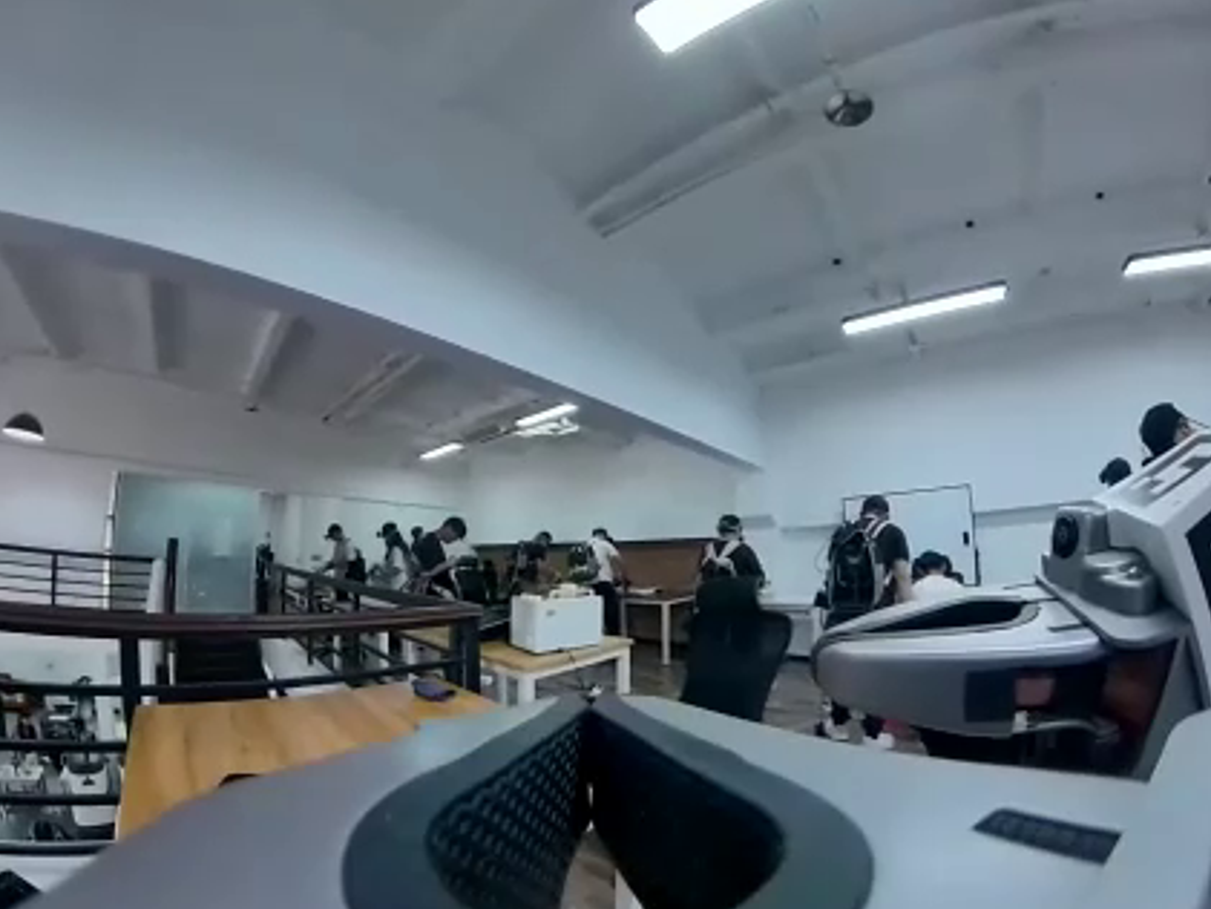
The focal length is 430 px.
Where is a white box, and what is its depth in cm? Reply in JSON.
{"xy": [547, 625], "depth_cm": 202.2}
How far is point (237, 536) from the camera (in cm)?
509.3
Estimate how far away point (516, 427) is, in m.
5.185
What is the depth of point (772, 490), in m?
4.348
